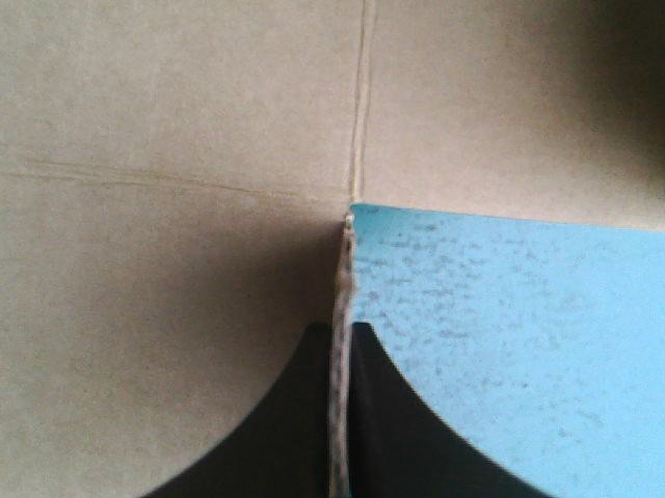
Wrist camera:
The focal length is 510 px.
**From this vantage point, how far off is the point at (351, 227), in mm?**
It's roughly 212 millimeters from the lens.

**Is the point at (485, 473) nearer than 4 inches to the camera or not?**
Yep

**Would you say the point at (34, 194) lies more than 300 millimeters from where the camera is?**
Nope

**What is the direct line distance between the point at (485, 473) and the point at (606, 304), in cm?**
Just about 23.7 centimeters.

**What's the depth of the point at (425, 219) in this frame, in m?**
Looks like 0.230 meters.

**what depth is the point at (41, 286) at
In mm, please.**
Depth: 179 millimeters.

